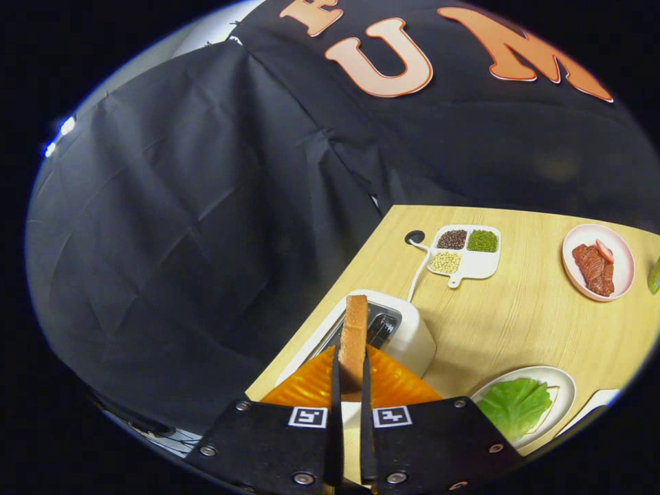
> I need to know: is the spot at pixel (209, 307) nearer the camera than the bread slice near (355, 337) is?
no
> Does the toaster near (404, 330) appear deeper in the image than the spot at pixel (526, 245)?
no
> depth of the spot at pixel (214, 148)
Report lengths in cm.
about 62.8 cm
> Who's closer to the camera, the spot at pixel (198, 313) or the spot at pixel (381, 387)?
the spot at pixel (381, 387)
